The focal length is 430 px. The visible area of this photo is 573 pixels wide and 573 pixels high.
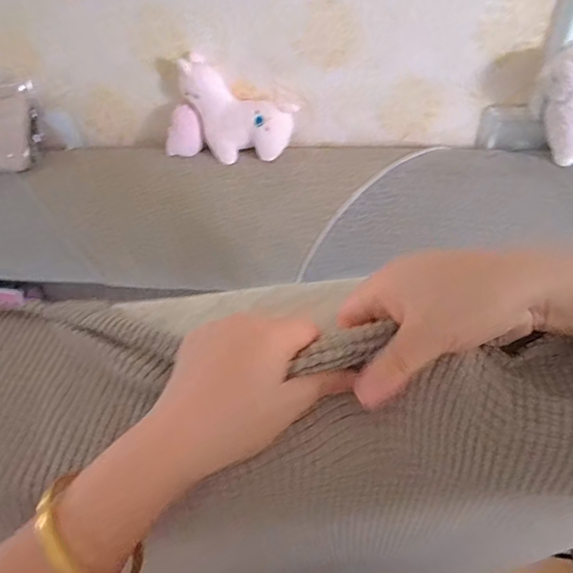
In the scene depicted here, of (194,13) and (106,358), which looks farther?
(194,13)

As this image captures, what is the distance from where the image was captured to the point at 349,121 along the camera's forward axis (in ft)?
3.223

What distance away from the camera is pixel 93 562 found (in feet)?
0.640

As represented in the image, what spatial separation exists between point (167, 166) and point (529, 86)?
0.799 metres

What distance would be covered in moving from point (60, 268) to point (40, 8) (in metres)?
0.591

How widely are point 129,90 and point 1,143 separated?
13.47 inches

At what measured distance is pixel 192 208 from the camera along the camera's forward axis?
99.7cm

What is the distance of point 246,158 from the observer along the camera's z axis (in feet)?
3.241

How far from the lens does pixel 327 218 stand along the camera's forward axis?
95.8cm

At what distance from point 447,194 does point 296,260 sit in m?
0.348

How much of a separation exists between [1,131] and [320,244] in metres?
0.819

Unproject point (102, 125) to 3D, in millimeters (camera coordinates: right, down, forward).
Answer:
(-460, -400, 1079)

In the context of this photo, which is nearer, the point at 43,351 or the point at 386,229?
the point at 43,351

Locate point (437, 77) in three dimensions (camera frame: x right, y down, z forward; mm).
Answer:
(321, -443, 919)

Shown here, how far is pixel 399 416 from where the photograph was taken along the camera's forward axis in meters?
0.272

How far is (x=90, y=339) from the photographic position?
0.994 feet

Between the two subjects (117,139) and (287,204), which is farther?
(117,139)

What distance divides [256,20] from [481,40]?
1.492ft

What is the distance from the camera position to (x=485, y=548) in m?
1.011

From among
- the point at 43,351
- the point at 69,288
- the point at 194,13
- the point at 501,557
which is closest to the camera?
the point at 43,351

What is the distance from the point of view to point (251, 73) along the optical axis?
961mm

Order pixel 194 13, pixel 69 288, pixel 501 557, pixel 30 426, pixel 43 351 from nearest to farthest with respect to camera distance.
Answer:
1. pixel 30 426
2. pixel 43 351
3. pixel 194 13
4. pixel 501 557
5. pixel 69 288

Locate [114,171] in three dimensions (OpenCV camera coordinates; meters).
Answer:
(-0.416, -0.279, 1.047)
